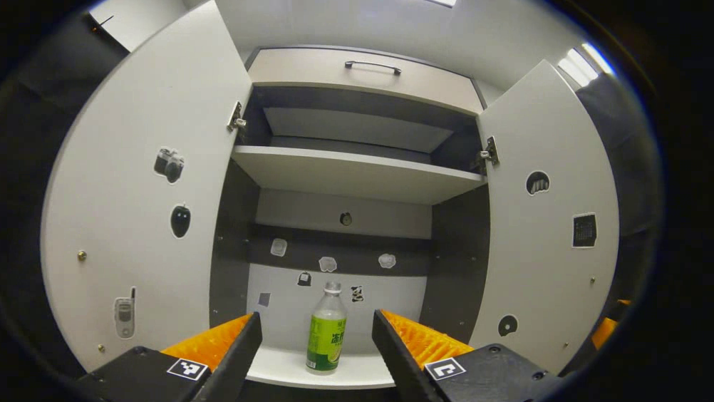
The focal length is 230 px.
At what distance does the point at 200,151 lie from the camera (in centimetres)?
22.6

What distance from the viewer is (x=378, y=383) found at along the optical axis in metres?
0.268

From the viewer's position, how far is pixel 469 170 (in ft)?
1.471

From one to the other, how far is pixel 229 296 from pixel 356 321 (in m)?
0.331

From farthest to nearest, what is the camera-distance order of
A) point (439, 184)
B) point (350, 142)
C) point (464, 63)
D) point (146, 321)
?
point (464, 63) → point (350, 142) → point (439, 184) → point (146, 321)

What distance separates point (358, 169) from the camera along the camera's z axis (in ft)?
1.339

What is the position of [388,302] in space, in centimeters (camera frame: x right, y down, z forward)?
(9.2, 29.9, 54.2)

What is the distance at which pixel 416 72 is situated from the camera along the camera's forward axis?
1.385 feet

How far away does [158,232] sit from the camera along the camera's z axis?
0.157m

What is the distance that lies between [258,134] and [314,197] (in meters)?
0.226

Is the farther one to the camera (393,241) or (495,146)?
(393,241)

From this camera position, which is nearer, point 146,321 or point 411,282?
point 146,321

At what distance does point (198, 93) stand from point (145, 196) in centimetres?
15.1

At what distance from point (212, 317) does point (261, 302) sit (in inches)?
8.85

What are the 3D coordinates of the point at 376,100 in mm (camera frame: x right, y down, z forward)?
(46, -231, 424)

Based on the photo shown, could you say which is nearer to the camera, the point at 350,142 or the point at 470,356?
the point at 470,356

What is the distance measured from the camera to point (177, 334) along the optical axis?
0.528 feet

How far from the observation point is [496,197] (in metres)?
0.350

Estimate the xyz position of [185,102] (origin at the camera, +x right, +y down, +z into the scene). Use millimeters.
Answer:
(-177, -127, 172)

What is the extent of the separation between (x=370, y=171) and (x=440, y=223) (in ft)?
0.911

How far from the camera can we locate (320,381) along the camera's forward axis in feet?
0.853

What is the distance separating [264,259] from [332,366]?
33.2 centimetres

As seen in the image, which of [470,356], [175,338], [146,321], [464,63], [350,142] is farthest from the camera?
[464,63]
